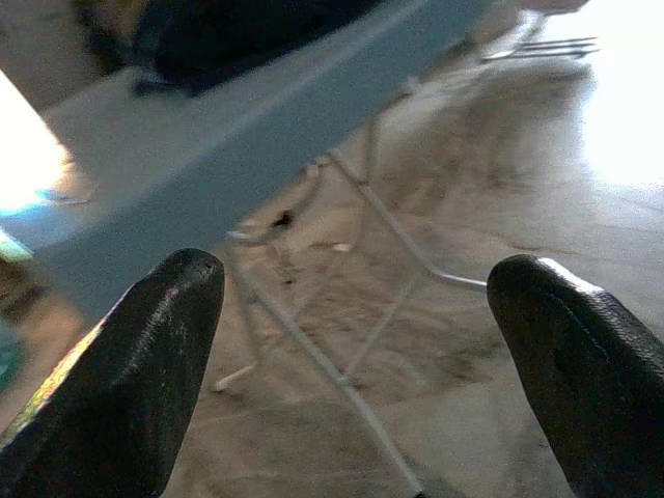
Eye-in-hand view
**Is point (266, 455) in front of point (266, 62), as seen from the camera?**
no

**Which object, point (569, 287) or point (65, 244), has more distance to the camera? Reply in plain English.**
It's point (65, 244).

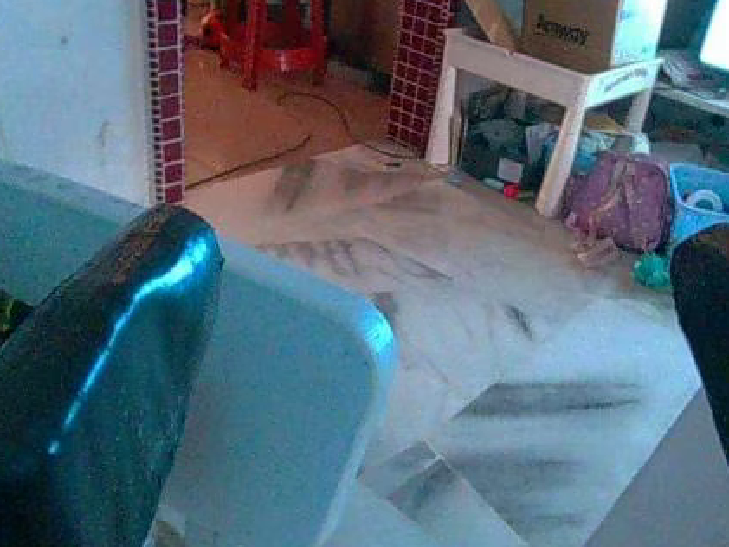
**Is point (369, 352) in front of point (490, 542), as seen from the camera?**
yes

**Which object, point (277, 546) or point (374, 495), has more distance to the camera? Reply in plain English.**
It's point (374, 495).

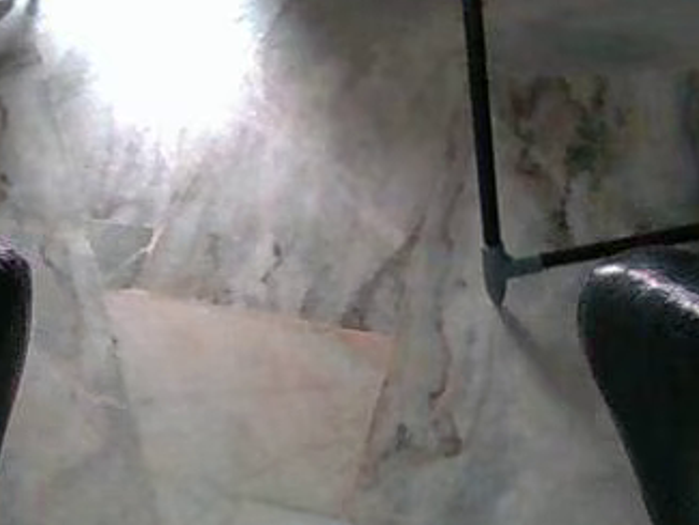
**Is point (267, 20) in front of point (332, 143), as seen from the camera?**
no

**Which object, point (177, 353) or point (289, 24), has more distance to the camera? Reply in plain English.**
It's point (289, 24).

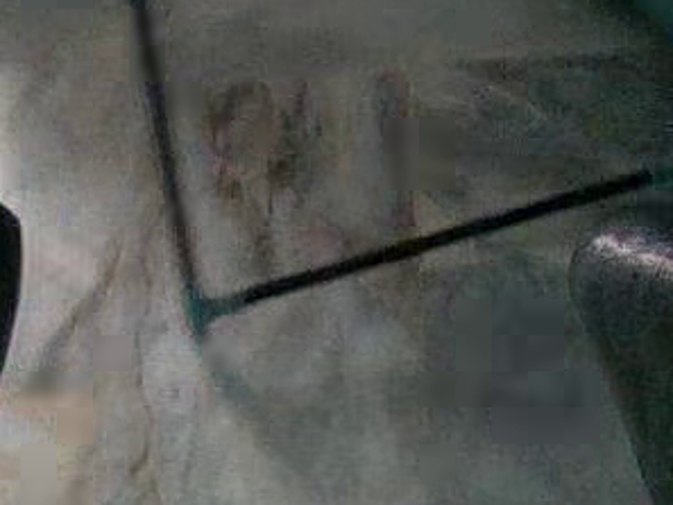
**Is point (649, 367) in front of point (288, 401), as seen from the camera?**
yes

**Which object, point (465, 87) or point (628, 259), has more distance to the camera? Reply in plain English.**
It's point (465, 87).

